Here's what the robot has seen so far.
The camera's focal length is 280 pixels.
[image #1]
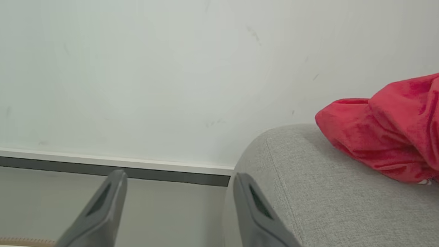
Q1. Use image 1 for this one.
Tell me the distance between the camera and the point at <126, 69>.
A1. 655 mm

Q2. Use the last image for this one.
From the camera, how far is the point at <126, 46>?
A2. 633 mm

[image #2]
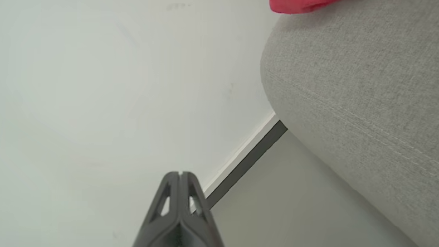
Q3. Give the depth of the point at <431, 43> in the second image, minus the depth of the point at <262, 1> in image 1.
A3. -407 mm

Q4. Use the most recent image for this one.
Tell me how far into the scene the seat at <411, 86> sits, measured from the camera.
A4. 205 mm

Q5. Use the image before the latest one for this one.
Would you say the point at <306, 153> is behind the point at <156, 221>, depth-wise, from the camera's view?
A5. no

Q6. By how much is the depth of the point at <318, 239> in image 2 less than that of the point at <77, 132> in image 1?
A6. 170 mm

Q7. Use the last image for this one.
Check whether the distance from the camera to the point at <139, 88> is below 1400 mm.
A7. yes

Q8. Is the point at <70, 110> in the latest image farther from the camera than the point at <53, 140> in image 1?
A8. no

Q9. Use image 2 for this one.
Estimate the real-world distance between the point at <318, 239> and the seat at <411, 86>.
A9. 437 mm

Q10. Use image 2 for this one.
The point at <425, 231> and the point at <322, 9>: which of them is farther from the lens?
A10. the point at <322, 9>

